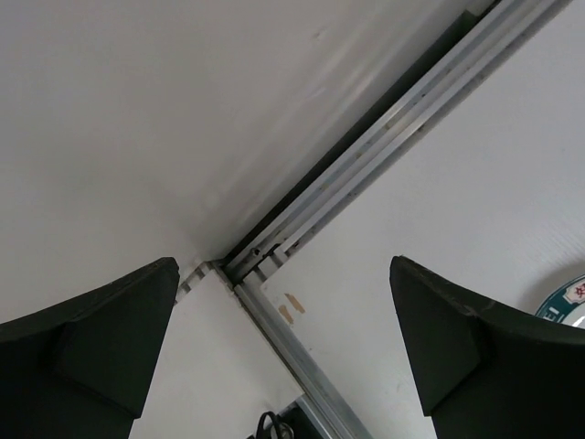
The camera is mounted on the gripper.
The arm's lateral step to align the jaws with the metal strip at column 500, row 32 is 228 mm right.
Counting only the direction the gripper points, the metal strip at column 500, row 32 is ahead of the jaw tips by 317 mm.
